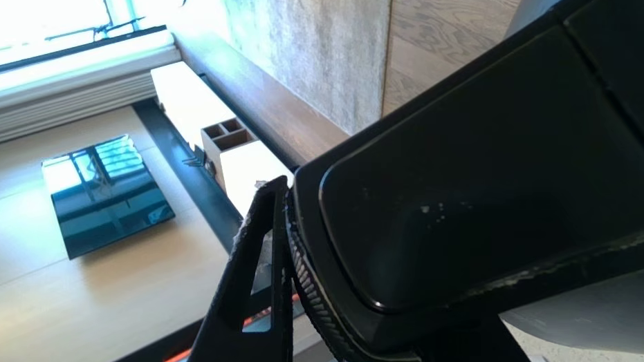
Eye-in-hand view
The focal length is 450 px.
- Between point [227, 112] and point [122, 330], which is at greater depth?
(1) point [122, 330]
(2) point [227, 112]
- 2
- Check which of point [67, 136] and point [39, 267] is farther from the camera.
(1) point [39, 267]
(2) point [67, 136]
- 2
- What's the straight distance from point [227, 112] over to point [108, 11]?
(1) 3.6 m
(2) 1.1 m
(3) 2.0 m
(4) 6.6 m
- 3
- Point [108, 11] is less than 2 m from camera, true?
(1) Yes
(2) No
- 2
